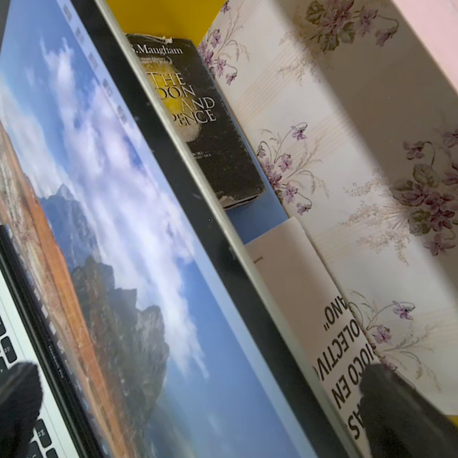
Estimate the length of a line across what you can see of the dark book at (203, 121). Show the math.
True span: about 21.7 cm
Edges: (158, 37), (247, 201)
Span in the image = sqrt((247 - 158)^2 + (201 - 37)^2) = 187 px
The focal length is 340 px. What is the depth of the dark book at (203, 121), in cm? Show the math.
Depth = focal length * true span / span in the image = 340 * 21.7 / 187 = 39.5 cm
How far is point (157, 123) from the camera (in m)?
0.106
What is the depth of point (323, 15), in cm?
39.4
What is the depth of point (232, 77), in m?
0.505
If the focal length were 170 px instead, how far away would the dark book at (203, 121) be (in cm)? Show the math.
Depth = focal length * true span / span in the image = 170 * 21.7 / 187 = 19.7 cm
